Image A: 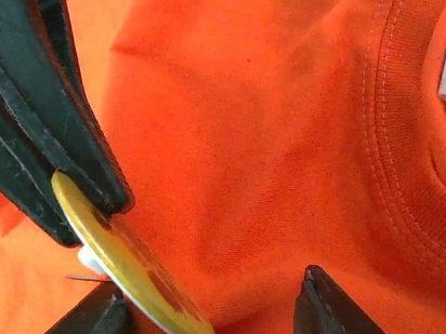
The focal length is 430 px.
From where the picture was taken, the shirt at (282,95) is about 160 mm away.
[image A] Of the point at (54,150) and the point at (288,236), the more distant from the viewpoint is the point at (288,236).
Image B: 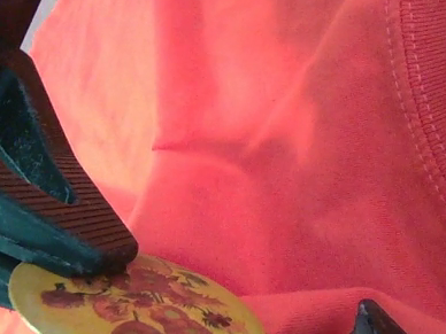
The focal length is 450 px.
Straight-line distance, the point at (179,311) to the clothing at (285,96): 90 mm.
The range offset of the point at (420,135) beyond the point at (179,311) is 30 mm.
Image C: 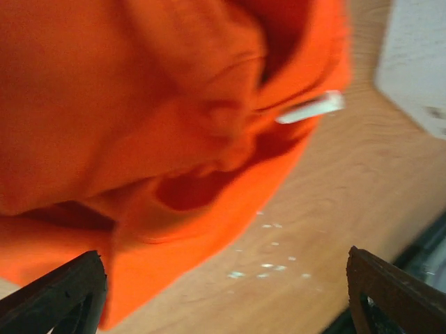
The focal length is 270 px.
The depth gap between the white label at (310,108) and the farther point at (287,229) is 127 mm.
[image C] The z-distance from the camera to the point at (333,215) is 284 mm.
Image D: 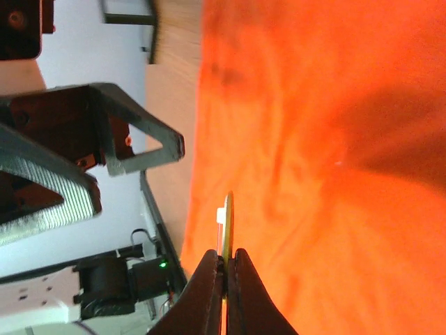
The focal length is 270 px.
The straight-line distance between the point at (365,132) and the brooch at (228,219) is 68 mm.
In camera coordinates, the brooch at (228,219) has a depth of 97 mm.
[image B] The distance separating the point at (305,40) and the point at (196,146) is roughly 62 mm.
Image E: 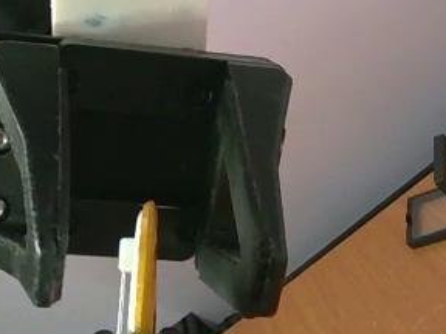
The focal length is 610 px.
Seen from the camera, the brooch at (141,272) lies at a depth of 98 mm.
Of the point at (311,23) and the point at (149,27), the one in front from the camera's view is the point at (149,27).
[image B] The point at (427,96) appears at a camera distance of 114 mm.
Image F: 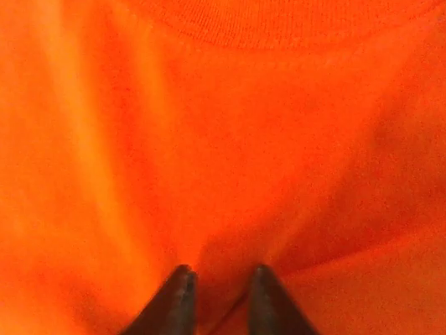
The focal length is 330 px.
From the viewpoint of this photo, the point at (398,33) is 100 mm away.
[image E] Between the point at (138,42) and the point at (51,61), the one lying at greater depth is the point at (138,42).
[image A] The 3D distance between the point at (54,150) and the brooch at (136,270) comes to 26 mm.
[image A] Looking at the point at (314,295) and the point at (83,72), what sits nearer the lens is the point at (314,295).
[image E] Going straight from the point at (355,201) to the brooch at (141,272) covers 755 mm.
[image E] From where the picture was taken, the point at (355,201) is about 830 mm away.
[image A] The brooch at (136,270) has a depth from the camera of 74 mm.
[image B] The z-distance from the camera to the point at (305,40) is 150 mm.
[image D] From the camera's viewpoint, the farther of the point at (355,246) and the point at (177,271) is the point at (177,271).
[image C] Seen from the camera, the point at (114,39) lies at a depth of 99 mm.
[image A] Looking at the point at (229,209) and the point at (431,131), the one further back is the point at (229,209).
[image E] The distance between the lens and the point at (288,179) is 805 mm.
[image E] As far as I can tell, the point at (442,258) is 637 mm from the camera.
